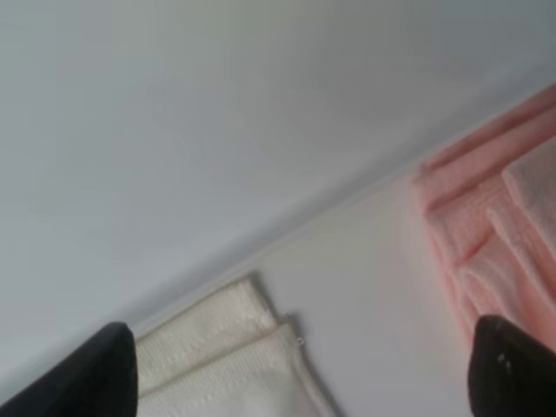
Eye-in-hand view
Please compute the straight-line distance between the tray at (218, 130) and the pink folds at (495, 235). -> 11.9 centimetres
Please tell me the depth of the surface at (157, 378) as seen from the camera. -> 20.8 centimetres
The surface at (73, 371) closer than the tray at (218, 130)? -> yes
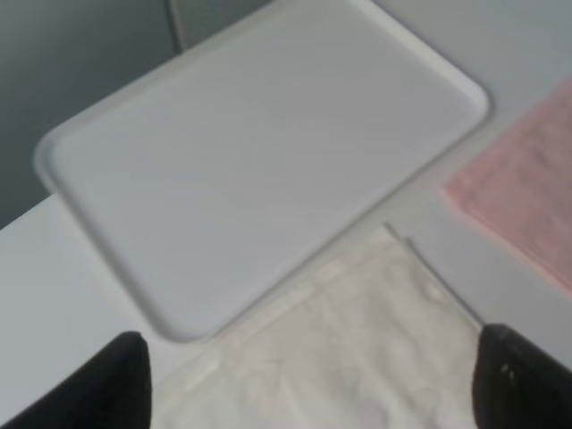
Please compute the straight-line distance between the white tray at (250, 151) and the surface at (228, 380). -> 21.0 centimetres
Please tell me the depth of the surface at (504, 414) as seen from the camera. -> 9.5 centimetres
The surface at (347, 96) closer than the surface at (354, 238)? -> no
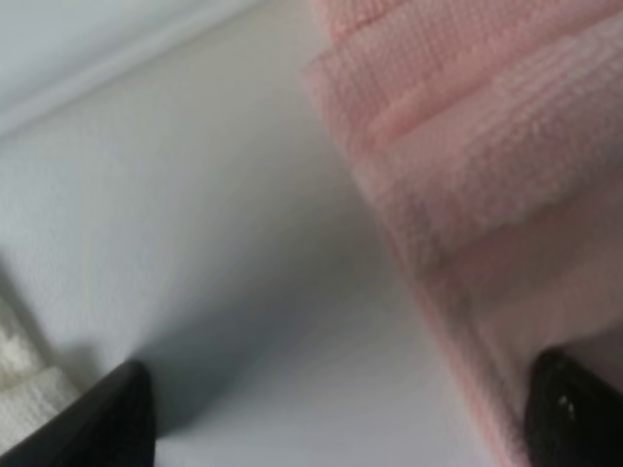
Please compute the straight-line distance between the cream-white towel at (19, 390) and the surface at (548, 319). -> 9.7 centimetres
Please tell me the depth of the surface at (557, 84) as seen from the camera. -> 9.6 centimetres
